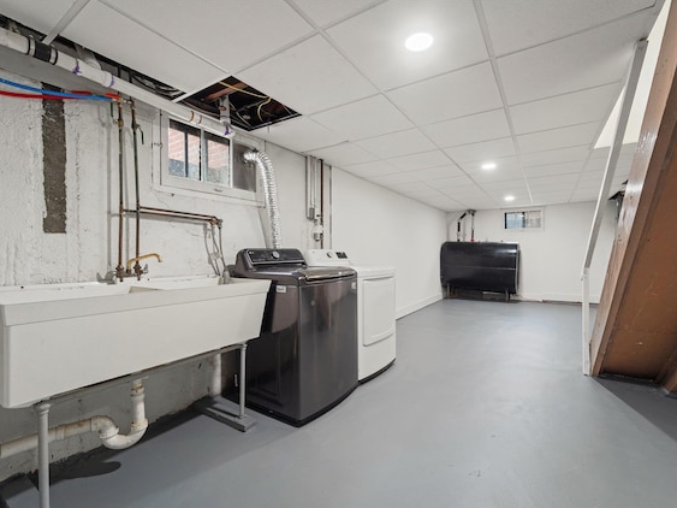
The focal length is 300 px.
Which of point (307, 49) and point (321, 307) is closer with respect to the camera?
point (307, 49)

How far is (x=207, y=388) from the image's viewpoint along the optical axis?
2.40m

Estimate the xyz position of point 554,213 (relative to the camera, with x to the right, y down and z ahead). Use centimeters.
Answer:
(472, -88, 637)

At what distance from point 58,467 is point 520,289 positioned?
25.0 feet

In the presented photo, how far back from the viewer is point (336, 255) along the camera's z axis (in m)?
3.09

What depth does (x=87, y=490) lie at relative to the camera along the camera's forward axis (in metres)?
1.51

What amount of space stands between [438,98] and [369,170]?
180 centimetres

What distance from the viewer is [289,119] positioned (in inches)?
94.0

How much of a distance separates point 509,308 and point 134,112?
629 cm

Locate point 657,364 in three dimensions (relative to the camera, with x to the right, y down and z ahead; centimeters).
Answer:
(259, 89, 235)

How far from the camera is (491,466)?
5.09ft

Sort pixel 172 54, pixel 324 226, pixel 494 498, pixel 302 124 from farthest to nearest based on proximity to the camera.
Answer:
1. pixel 324 226
2. pixel 302 124
3. pixel 172 54
4. pixel 494 498

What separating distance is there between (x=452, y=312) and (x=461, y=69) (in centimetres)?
462

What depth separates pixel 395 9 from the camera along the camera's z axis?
1279 mm

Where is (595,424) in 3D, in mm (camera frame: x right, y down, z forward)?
(1694, 1119, 1913)

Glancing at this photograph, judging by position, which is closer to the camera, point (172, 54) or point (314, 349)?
point (172, 54)

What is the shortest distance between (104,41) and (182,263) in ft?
4.29

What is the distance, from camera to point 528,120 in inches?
91.5

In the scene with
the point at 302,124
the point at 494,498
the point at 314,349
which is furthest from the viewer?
the point at 302,124

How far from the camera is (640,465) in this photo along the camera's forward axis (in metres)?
1.52

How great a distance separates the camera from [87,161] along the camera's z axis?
5.86 ft

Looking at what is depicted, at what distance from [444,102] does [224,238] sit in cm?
196

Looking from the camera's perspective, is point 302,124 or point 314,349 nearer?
point 314,349
